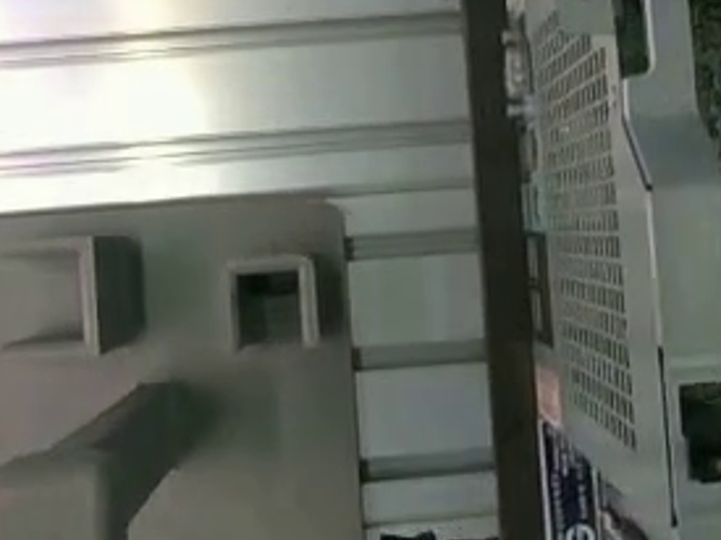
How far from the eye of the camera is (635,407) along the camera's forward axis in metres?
0.231

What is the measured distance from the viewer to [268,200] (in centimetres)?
37.1

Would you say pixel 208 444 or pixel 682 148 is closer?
pixel 682 148

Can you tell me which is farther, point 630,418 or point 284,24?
point 284,24

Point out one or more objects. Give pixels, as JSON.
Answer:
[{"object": "grey fixture plate", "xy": [43, 439]}]

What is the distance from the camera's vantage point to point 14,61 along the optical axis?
0.372m

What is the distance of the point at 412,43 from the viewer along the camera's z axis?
14.67 inches

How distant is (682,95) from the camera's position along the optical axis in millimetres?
220

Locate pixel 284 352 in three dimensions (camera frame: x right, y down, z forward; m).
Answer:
(-0.027, 0.029, 0.371)

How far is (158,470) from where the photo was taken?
13.03 inches

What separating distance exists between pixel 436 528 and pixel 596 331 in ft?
0.462

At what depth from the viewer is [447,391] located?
0.378 meters

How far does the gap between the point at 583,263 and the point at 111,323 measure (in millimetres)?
159

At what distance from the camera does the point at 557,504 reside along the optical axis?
36.2 centimetres

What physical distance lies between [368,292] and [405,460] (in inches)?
2.43

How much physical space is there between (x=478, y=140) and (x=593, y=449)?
4.78 inches

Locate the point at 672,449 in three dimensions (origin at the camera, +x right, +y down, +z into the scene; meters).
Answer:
(0.062, 0.035, 0.208)

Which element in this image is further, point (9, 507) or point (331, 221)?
point (331, 221)
